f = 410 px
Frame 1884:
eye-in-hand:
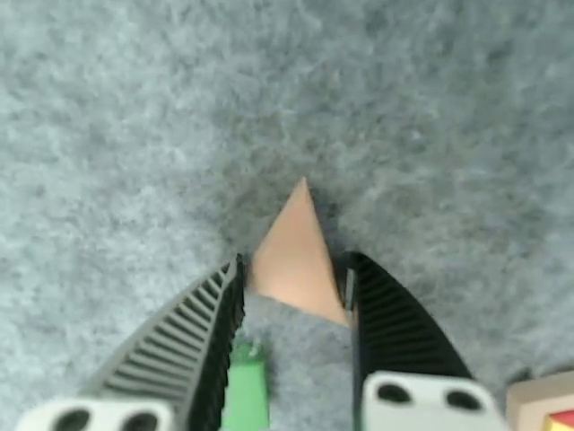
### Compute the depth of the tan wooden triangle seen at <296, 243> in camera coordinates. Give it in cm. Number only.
11.3

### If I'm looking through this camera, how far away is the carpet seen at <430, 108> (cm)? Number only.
10.6

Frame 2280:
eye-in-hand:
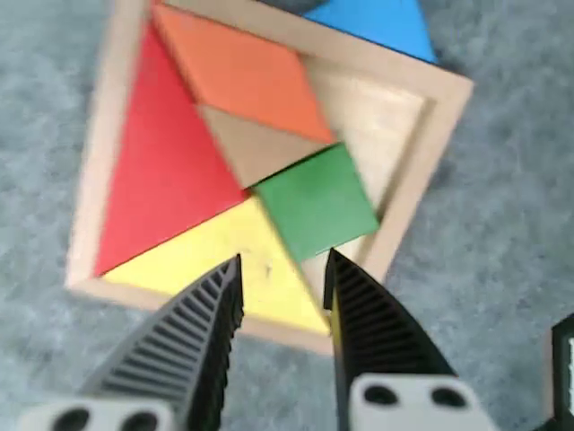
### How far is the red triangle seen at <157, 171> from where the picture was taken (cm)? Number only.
14.1

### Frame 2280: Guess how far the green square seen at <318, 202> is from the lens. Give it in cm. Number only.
14.4

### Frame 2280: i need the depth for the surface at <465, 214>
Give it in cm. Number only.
14.5

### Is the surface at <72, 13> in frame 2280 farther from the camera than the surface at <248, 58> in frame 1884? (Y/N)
Y

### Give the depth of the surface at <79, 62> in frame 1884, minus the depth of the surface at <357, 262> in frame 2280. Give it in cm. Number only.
-5.5

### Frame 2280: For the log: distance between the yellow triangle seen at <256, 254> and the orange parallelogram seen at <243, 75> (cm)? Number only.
6.4

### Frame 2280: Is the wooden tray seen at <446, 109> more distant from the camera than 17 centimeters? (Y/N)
N

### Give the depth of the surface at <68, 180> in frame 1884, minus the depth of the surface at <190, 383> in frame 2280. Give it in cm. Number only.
3.5

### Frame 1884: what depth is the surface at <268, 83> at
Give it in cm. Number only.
10.3

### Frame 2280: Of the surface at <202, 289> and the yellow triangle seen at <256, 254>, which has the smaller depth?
surface at <202, 289>

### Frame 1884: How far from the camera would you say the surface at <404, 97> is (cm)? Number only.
10.4

